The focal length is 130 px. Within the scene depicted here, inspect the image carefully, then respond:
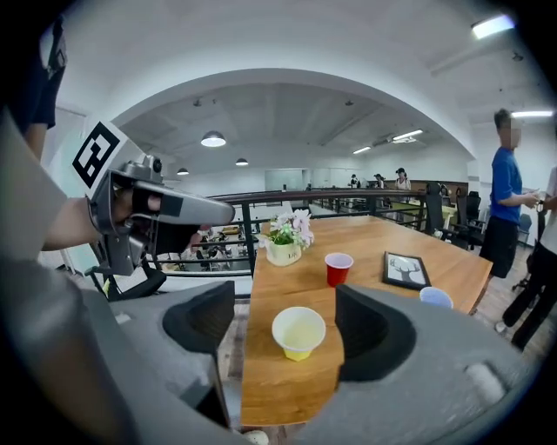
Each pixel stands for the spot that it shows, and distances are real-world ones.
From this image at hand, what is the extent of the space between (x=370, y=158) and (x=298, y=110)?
457.3cm

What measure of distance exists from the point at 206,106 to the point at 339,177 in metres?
6.061

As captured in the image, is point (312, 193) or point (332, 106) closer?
point (312, 193)

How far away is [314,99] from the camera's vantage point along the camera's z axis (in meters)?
2.772

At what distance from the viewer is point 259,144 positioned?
531.1 cm

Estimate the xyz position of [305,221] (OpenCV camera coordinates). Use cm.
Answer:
(7.6, 0.6, 42.2)

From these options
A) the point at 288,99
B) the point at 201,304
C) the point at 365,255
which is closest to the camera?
the point at 201,304

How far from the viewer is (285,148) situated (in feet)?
18.139

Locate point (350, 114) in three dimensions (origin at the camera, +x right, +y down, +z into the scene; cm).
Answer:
(219.9, -337.6, 326.7)

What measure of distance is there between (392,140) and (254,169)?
5846 millimetres

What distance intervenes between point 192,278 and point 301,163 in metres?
5.944

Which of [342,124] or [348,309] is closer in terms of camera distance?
[348,309]

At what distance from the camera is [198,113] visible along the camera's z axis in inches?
105.66

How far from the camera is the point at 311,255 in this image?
515 mm

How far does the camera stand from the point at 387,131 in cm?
372.6

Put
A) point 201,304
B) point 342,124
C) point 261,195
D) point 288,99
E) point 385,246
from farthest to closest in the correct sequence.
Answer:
point 342,124 → point 288,99 → point 261,195 → point 385,246 → point 201,304

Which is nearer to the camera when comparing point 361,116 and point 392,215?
point 392,215

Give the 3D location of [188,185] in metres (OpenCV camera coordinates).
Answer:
(-4.453, -1.622, 5.430)

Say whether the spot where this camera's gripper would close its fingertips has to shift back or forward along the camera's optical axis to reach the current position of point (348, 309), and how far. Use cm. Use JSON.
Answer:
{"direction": "back", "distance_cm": 4.2}

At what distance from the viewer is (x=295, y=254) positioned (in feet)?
1.505

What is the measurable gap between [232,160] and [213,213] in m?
6.239

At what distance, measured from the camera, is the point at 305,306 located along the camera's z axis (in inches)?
10.77

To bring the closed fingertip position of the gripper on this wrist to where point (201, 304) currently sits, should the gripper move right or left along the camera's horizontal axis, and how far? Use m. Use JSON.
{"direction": "left", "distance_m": 0.031}

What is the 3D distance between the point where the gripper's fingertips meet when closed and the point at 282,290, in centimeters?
26.4

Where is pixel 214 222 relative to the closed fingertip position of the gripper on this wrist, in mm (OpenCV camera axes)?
(-65, -50, 25)

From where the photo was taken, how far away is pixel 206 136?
2.183 meters

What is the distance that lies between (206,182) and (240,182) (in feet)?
5.347
